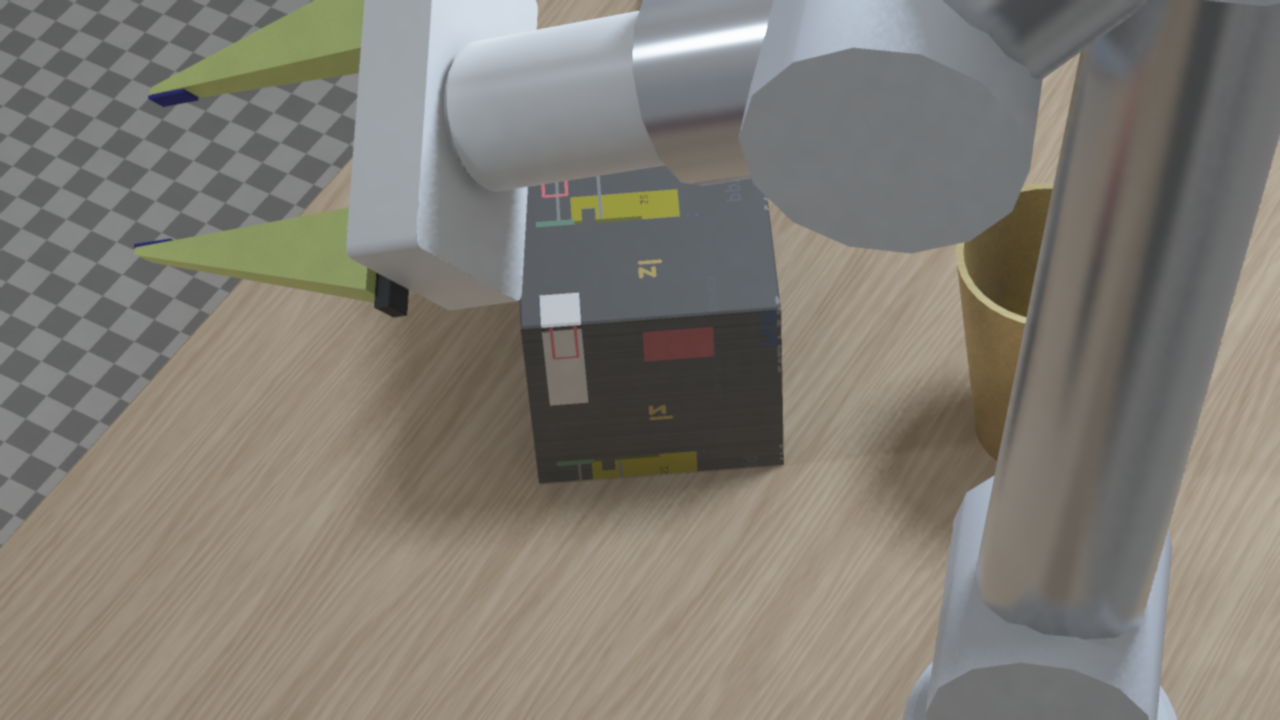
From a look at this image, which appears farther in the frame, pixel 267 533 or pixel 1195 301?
pixel 267 533

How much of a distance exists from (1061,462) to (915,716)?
8.00 inches

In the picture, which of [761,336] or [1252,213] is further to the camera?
[761,336]

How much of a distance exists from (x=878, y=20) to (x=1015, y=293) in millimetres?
457

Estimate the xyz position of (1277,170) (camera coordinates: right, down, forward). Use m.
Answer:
(0.285, -0.085, 1.342)

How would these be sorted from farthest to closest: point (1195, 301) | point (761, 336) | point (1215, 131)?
point (761, 336) > point (1195, 301) > point (1215, 131)

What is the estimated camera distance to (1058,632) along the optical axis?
101.5 centimetres

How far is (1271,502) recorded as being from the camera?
4.013 feet

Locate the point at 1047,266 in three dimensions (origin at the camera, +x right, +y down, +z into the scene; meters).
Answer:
(0.123, -0.028, 0.906)

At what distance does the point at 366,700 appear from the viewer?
1182mm

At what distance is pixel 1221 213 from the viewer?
855mm

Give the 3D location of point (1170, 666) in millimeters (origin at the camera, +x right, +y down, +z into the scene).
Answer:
(208, 120, 1174)

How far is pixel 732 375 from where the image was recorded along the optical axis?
1.201 meters

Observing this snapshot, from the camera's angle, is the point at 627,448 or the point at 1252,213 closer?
the point at 1252,213

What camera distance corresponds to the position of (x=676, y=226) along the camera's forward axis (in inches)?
47.31

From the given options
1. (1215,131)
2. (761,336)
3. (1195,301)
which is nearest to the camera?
(1215,131)

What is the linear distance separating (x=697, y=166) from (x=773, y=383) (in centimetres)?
35.9

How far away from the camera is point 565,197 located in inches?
47.83

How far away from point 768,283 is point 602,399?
8.5 centimetres

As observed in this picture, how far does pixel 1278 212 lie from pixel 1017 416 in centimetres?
40.8

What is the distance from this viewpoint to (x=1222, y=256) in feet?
2.858

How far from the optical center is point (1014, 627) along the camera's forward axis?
3.352ft

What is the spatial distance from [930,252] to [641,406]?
0.590ft
